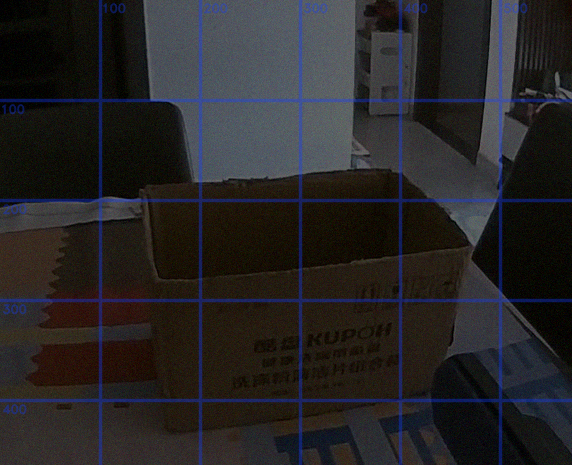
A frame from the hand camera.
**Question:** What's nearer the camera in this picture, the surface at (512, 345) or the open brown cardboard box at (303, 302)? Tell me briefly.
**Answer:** That's the open brown cardboard box at (303, 302).

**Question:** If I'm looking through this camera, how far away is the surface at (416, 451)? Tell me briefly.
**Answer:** Around 39.9 cm.

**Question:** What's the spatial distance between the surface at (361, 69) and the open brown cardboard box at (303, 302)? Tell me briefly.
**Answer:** It comes to 374.7 cm.

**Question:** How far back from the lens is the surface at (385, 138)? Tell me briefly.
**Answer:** 337.7 cm, roughly.

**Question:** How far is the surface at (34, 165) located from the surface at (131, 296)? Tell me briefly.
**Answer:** 42.4 cm or so.

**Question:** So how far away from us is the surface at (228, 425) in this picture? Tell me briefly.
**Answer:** Maybe 41.4 cm.

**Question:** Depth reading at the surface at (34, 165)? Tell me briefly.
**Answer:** That's 85.4 cm.

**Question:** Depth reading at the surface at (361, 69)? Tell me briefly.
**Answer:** The surface at (361, 69) sits about 386.2 cm away.

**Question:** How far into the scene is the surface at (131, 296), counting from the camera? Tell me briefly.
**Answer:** 57.2 cm, roughly.

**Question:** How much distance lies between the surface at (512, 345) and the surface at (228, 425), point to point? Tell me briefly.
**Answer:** Roughly 29.0 cm.

